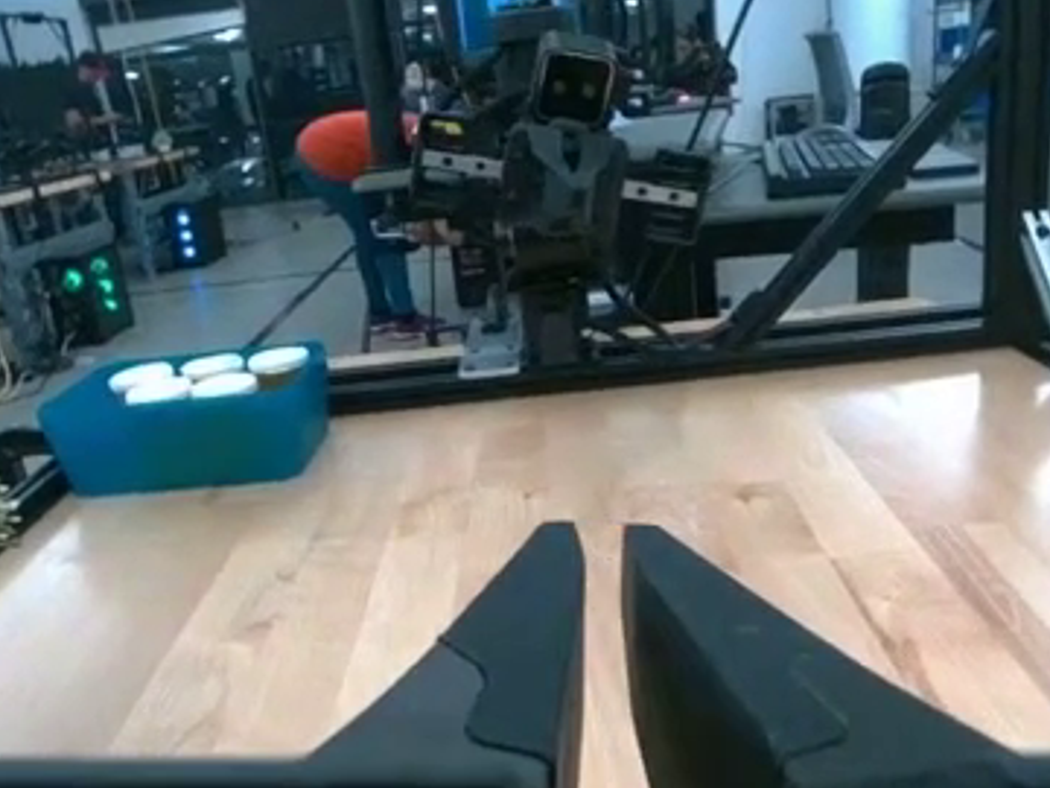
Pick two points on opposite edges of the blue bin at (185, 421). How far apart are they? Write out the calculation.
True span ≈ 18.8 cm
Edges: (49, 432), (325, 409)
Span in the image = sqrt((325 - 49)^2 + (432 - 409)^2) = 277 px
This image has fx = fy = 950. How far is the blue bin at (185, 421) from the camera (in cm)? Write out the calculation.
Distance = focal length * true span / span in the image = 950 * 18.8 / 277 = 64.5 cm
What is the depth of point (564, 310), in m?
0.759
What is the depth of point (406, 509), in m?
0.587
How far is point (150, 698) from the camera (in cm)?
42.3
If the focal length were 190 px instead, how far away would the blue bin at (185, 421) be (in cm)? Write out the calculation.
Distance = focal length * true span / span in the image = 190 * 18.8 / 277 = 12.9 cm
